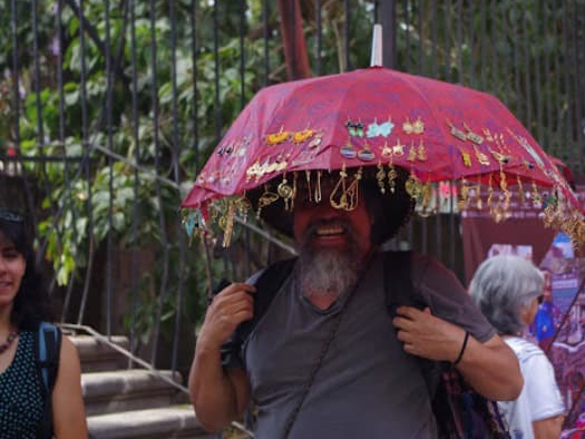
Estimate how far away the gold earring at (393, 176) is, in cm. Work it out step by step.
Endpoints: (393, 164), (389, 191)
Actual span ≈ 6.8 cm
Span in the image = √((393 − 389)² + (191 − 164)²) = 27 px
Focal length ≈ 1230 px
Depth = focal length × actual span ÷ span in the image = 1230 × 6.8 ÷ 27 = 309.8 cm
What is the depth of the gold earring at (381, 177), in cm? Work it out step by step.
Endpoints: (381, 165), (380, 192)
Actual span ≈ 6.5 cm
Span in the image = √((381 − 380)² + (192 − 165)²) = 27 px
Depth = focal length × actual span ÷ span in the image = 1230 × 6.5 ÷ 27 = 296.1 cm
